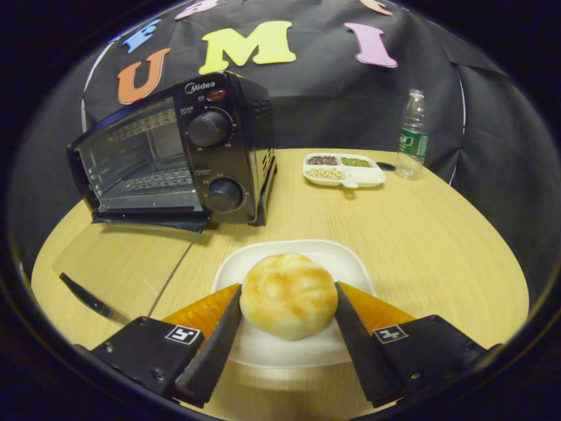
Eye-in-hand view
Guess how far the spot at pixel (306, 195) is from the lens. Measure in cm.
29.2 cm

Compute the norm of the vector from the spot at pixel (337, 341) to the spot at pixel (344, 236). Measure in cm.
13.5 cm

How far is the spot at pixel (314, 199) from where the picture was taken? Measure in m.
0.278 m

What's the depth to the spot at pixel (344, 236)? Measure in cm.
20.7 cm

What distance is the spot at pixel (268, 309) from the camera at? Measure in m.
0.099 m

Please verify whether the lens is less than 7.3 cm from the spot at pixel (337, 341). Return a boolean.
False

